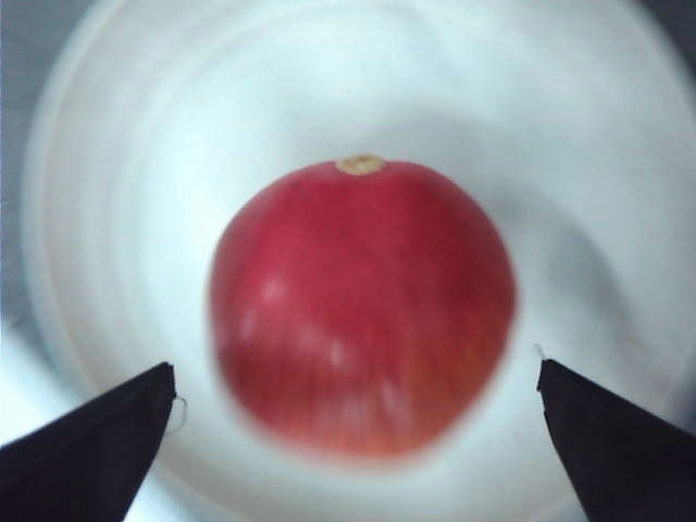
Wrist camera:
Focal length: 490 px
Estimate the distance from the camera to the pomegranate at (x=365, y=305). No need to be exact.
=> About 4 inches
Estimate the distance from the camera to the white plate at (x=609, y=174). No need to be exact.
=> About 6 inches
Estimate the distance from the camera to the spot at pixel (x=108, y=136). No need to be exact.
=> About 6 inches
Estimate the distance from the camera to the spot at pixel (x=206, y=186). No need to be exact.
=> About 6 inches
